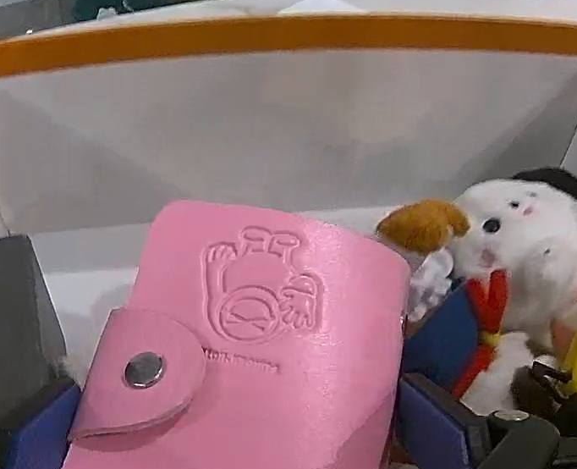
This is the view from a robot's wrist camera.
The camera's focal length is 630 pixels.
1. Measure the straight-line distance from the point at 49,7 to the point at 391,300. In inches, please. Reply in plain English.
From the point at 49,7 to the point at 391,300 it is 71.1 in.
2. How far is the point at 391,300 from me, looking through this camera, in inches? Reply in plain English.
The point at 391,300 has a depth from the camera of 6.0 in.
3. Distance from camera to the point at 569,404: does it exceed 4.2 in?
Yes.
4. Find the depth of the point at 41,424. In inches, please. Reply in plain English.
The point at 41,424 appears at a camera distance of 4.4 in.
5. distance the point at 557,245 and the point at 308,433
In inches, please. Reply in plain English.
The estimated distance from the point at 308,433 to the point at 557,245 is 5.6 in.
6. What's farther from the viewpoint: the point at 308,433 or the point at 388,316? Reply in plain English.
Comparing the point at 308,433 with the point at 388,316, the object at greater depth is the point at 388,316.
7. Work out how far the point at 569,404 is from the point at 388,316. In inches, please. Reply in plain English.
The distance separating the point at 569,404 and the point at 388,316 is roughly 2.4 in.
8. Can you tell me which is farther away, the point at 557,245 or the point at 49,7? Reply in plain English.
For the point at 557,245 versus the point at 49,7, the deeper object is the point at 49,7.
